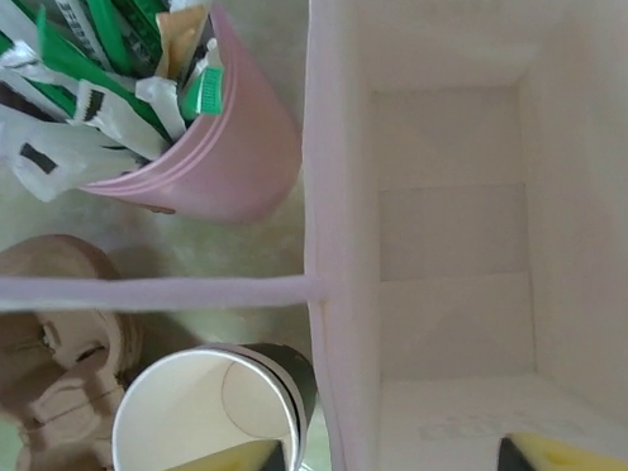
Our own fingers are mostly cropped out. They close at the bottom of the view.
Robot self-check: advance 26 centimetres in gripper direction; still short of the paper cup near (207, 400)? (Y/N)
N
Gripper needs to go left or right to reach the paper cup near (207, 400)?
left
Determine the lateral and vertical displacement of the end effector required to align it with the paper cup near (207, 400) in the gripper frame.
11.4 centimetres left, 13.6 centimetres down
